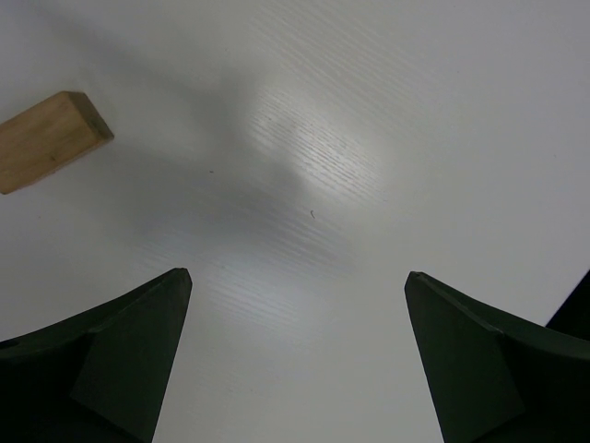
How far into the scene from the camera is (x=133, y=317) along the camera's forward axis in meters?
0.099

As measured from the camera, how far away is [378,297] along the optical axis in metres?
0.287

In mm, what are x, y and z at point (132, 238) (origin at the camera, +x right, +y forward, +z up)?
(-111, 238, -8)

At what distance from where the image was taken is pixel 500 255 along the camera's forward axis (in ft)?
0.971

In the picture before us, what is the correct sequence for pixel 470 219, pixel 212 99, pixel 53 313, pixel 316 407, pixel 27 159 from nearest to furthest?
pixel 27 159 → pixel 212 99 → pixel 53 313 → pixel 470 219 → pixel 316 407

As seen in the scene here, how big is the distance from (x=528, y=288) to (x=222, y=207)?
0.882ft

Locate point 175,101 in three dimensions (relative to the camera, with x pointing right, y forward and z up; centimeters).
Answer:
(-7.6, 21.7, 7.5)

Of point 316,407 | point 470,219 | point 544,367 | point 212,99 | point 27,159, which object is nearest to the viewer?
point 544,367

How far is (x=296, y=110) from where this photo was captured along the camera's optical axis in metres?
0.231

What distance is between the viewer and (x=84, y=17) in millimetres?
196

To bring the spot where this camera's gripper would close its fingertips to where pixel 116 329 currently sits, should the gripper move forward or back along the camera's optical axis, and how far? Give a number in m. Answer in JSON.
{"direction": "back", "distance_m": 0.059}

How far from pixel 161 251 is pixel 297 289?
0.327 ft

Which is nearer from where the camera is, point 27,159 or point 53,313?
point 27,159

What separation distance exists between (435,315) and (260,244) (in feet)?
0.517

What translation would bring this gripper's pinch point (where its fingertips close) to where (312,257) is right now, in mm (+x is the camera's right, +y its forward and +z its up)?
(11, 117, -1)

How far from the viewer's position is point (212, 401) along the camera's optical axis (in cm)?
29.0

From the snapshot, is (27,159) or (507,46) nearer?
(27,159)

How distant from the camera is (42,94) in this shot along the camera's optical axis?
0.203 m

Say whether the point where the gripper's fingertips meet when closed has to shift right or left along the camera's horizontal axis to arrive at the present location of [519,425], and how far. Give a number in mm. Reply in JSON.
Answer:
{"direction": "right", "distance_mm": 47}

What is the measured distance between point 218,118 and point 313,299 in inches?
5.76

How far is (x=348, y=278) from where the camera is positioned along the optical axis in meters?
0.276

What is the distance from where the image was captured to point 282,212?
251 millimetres

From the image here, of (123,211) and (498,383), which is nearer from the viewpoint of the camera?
(498,383)

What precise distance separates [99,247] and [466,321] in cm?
22.6

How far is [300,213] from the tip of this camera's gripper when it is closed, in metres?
0.109

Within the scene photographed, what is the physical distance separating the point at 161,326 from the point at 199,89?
15.3 centimetres

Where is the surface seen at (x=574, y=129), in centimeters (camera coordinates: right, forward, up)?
(20.8, 27.3, 7.3)
